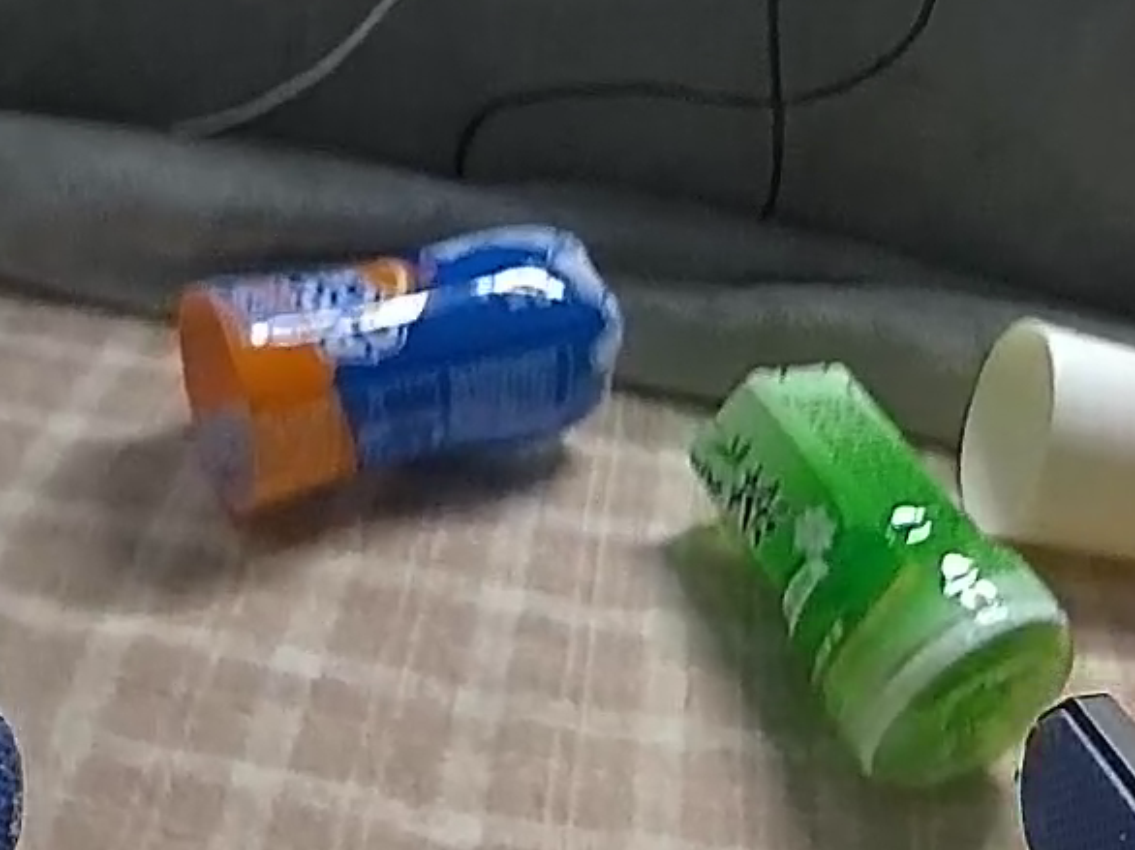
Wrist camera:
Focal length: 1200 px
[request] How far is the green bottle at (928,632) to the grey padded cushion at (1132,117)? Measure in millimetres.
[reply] Around 234 mm.
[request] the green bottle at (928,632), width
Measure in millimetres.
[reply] Around 55 mm.
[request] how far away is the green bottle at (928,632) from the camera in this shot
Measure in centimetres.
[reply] Around 26.8 cm.
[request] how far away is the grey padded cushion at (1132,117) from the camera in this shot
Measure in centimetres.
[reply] Around 39.2 cm.
